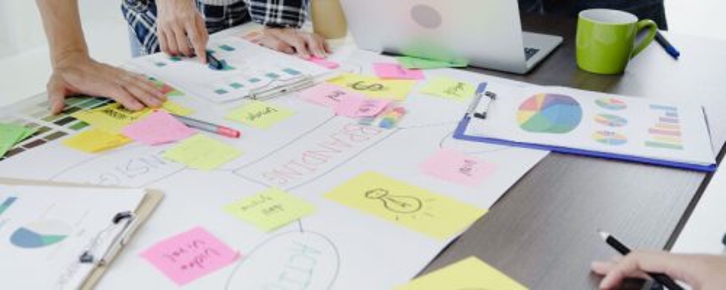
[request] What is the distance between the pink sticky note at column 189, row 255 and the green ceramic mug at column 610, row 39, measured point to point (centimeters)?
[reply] Just about 67 centimeters.
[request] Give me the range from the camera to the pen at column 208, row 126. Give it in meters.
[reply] The camera is 1.14 meters from the pen at column 208, row 126.
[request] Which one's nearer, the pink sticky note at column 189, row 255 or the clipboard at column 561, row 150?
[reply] The pink sticky note, I think.
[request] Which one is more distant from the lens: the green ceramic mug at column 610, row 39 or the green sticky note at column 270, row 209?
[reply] It's the green ceramic mug.
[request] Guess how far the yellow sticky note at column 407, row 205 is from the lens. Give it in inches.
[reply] Depth: 39 inches.
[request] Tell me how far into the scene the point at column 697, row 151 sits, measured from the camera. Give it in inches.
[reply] 43 inches, roughly.
